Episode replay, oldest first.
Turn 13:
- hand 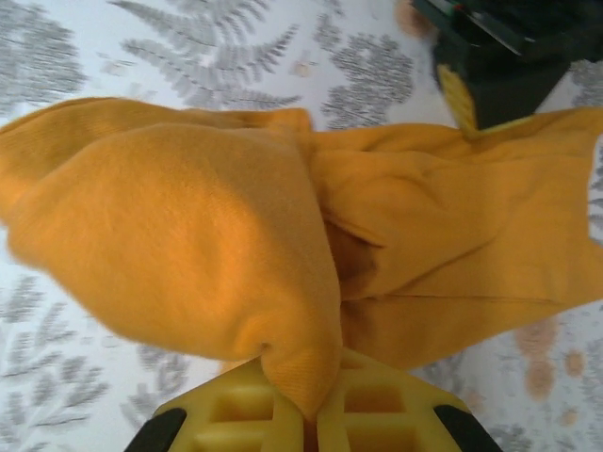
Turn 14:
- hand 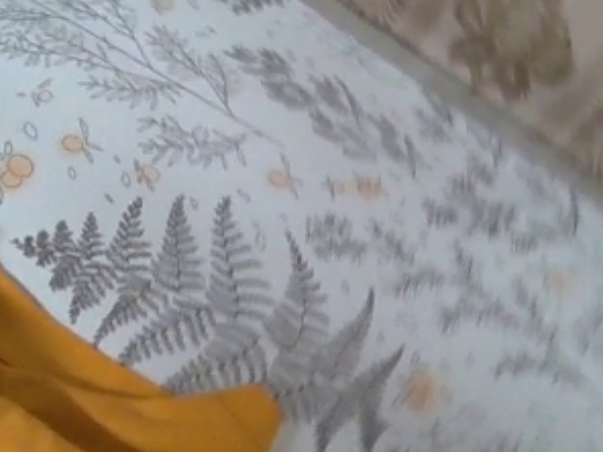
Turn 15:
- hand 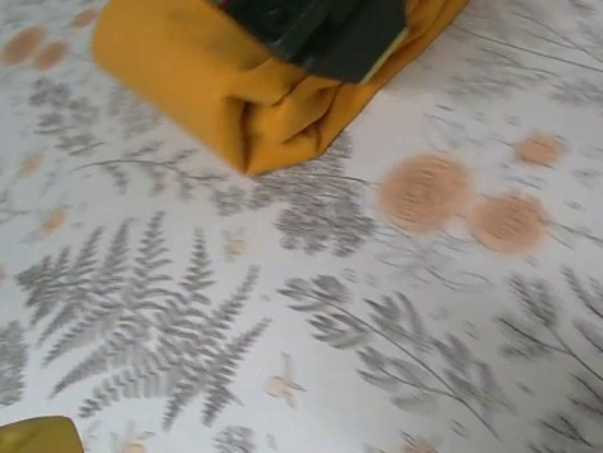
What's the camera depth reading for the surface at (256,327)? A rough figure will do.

257 mm

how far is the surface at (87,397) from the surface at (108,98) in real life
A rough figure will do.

197 mm

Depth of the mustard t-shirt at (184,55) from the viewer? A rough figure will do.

289 mm

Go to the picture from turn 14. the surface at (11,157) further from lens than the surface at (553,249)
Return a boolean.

false

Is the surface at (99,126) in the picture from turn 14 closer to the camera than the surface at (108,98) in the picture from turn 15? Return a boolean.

true

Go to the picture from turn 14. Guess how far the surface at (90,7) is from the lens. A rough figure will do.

367 mm

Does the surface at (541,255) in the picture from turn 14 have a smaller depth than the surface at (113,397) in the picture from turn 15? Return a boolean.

false

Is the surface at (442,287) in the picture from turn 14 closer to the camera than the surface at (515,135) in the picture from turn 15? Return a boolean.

false

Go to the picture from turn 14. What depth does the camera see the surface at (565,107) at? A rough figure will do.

425 mm

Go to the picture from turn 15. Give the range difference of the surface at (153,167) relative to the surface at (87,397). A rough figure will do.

63 mm

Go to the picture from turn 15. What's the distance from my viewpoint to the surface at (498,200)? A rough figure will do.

242 mm

